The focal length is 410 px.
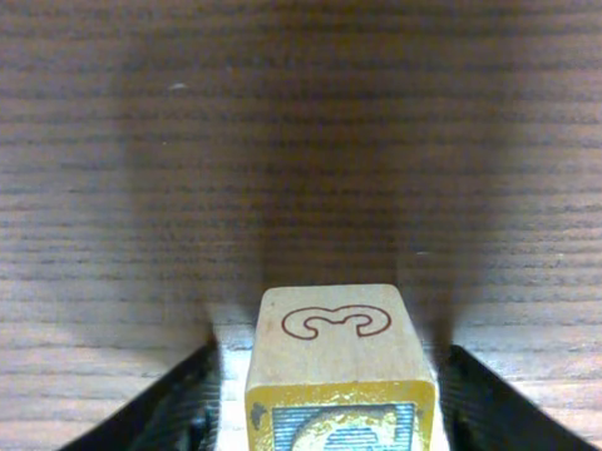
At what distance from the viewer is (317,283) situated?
0.089 meters

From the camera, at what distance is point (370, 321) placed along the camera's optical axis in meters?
0.075

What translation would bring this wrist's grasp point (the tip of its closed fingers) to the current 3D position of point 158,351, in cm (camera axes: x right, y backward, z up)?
(-3.8, -0.1, 0.5)

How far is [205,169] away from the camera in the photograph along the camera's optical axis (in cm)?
8.1

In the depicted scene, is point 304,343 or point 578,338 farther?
point 578,338

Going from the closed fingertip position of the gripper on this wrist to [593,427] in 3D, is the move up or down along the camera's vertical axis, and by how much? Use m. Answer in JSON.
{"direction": "down", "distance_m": 0.021}

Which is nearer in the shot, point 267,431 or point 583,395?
point 267,431

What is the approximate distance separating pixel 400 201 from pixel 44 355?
88mm

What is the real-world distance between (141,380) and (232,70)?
0.074 meters

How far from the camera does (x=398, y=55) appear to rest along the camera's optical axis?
0.072m

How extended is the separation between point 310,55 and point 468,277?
5.7 centimetres

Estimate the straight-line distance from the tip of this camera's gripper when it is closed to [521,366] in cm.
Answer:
4.9

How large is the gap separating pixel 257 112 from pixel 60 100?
3.6cm

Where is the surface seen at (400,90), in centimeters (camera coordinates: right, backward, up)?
(1.9, -7.5, 2.5)

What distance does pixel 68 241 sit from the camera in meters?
0.086

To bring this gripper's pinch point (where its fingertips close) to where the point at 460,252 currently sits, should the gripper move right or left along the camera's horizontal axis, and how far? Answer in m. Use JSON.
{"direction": "right", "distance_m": 0.030}

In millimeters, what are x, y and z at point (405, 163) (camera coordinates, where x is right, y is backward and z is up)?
(21, -79, 12)

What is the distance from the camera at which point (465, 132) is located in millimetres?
77

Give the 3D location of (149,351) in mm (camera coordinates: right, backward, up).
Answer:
(-35, -96, -29)

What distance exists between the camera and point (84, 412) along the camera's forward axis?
0.102 m

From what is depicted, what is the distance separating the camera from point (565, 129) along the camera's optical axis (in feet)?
0.251

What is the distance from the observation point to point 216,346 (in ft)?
0.312

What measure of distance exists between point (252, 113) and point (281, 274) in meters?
0.034

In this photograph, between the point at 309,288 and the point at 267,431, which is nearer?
the point at 267,431

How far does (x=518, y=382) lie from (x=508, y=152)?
0.194 ft
